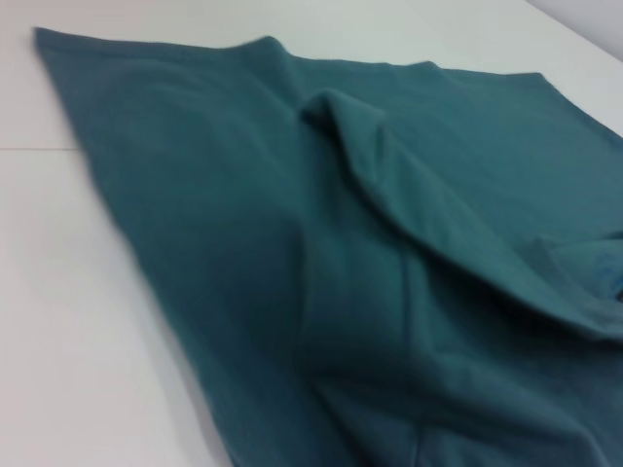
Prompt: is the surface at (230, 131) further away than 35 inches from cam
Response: No

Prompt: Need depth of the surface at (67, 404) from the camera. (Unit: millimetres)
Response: 205 millimetres

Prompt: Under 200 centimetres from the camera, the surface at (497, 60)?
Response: Yes

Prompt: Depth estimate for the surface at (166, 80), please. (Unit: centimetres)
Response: 40.5 centimetres

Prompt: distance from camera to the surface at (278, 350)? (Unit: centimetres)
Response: 24.9 centimetres

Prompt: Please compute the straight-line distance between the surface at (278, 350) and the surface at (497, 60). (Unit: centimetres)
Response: 56.2 centimetres

